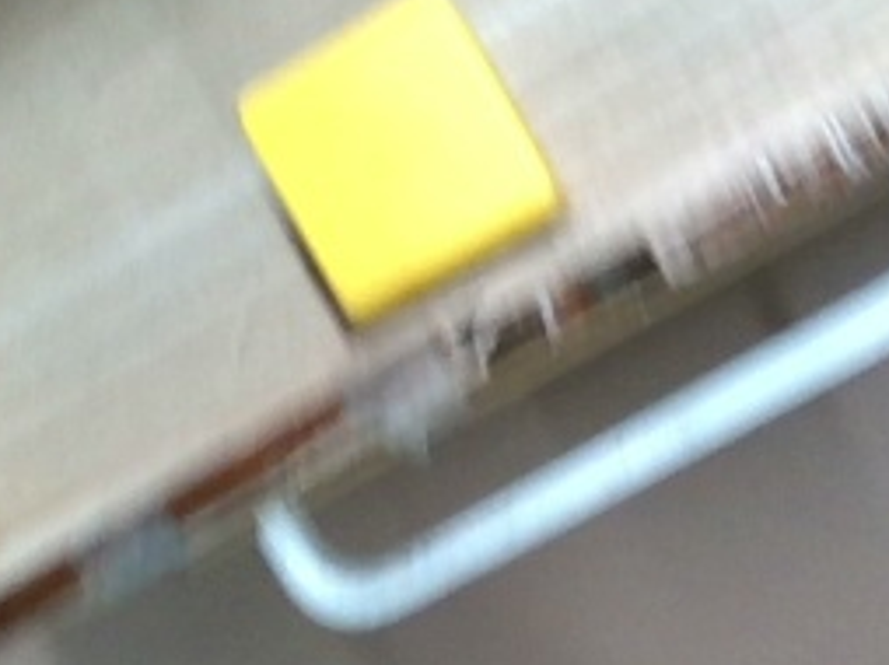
Which of the drawer located at (x=26, y=159) and the block located at (x=400, y=145) is at the greater distance from the camera? Use a full sentence.
=> For the drawer located at (x=26, y=159) versus the block located at (x=400, y=145), the deeper object is the drawer.
If I'm looking through this camera, how far away is the handle located at (x=659, y=456) (millimetres)? Use a full sentence.
=> The z-distance from the camera to the handle located at (x=659, y=456) is 289 millimeters.
Let me know whether the block located at (x=400, y=145) exceeds 40 millimeters in width. Yes or no?
=> yes
What distance separates the block located at (x=400, y=145) from the handle located at (x=659, y=456) (millimetres)? Use a full sentence.
=> The distance from the block located at (x=400, y=145) to the handle located at (x=659, y=456) is 84 millimeters.
